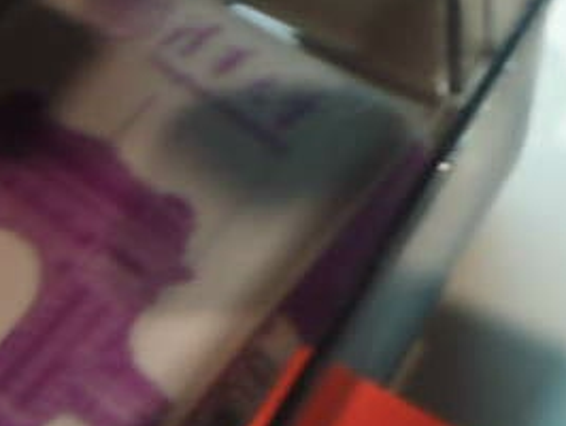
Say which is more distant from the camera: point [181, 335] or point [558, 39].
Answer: point [558, 39]
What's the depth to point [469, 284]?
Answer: 23.3 cm
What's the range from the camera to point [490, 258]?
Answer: 23.5 cm
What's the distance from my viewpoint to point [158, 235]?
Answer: 14.2 cm
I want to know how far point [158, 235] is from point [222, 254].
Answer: 1.0 cm
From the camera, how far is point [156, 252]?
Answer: 14.2 cm
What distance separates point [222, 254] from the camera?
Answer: 14.1 cm
